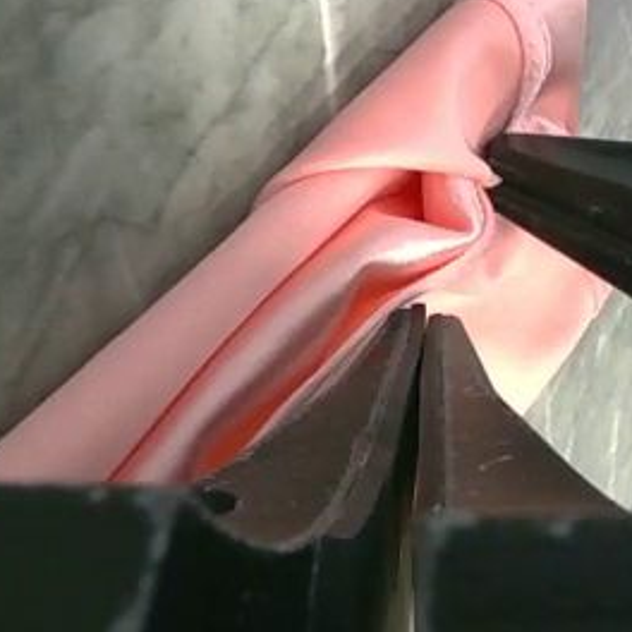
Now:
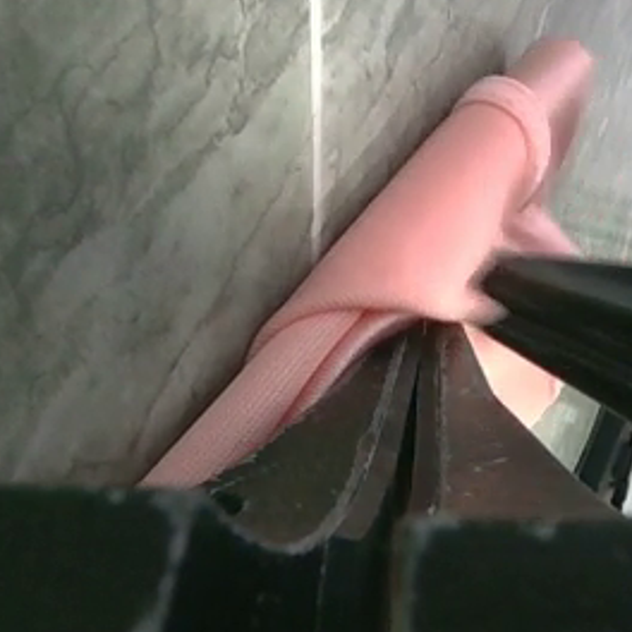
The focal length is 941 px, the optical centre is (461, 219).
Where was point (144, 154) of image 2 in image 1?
out of view
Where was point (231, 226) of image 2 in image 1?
[238, 37]
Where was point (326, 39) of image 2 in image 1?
out of view
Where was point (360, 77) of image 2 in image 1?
out of view
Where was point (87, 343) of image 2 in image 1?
[105, 106]
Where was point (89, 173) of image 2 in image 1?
out of view
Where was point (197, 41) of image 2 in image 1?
out of view
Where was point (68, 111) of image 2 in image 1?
out of view
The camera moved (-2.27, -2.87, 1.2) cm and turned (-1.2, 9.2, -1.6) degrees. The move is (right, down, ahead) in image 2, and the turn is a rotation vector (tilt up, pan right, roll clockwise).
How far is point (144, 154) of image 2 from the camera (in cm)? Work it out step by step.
Match in image 1: out of view, so can't triangulate
Estimated depth ≈ 8.9 cm
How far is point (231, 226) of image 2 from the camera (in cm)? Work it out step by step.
Match in image 1: (238, 37)
Lens distortion: small
With the camera's turn undone = (238, 37) rotated by (1.2, -9.2, 1.6) degrees = (75, -3)
Parallax in y = -3 − 226 = -229 px
Pixels from centre = -3 − 219 = -222 px
Depth = (focal length × move down − pixels from centre × move ahead) ÷ parallax = (941 × (-2.87) − (-222) × 1.2) ÷ (-229) = (-2700.67 − (-266.4)) ÷ (-229) = -2434.27 ÷ (-229) = 10.6 cm
